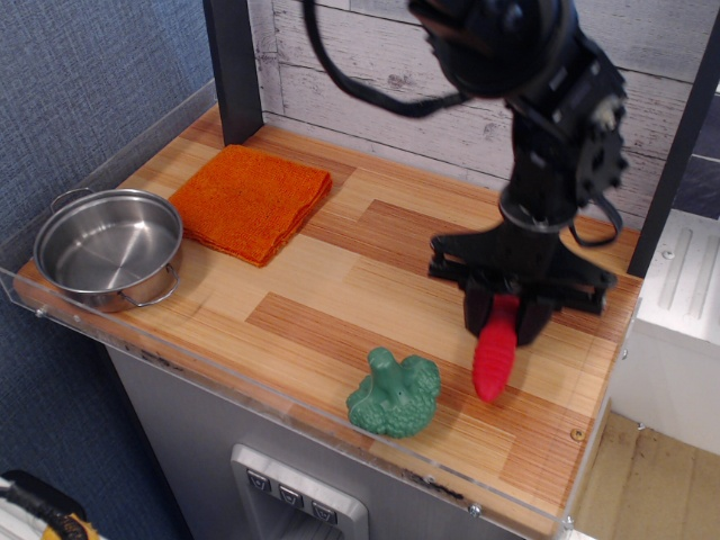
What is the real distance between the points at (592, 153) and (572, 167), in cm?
1.7
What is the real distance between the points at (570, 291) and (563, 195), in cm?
8.4
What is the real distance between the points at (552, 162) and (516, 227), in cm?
4.6
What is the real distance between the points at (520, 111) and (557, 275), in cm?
10.2
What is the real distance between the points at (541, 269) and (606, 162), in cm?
7.5
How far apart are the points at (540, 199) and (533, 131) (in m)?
0.04
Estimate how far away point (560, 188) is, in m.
0.32
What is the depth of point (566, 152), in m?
0.33
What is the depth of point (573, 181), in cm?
32.8
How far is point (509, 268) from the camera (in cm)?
37.9
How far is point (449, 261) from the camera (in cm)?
40.8
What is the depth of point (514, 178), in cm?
34.3
